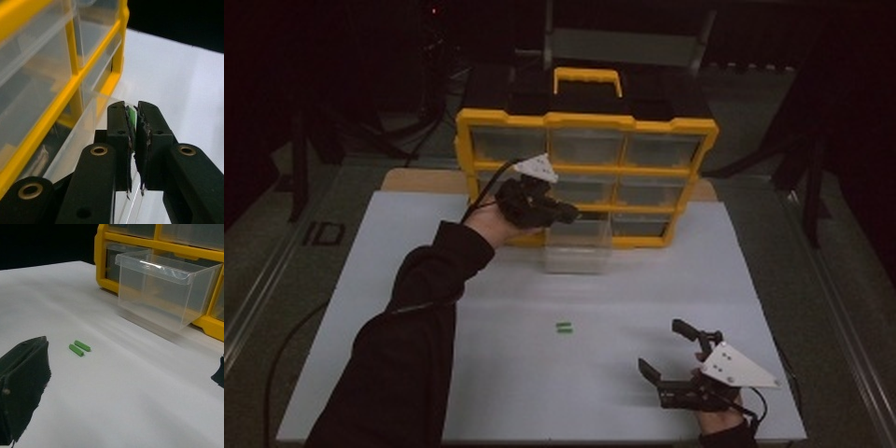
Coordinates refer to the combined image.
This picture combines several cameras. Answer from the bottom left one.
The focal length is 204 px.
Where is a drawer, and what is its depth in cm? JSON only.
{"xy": [160, 284], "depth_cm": 26.4}
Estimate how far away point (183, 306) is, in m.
0.26
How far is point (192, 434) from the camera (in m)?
0.17
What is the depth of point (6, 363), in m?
0.07
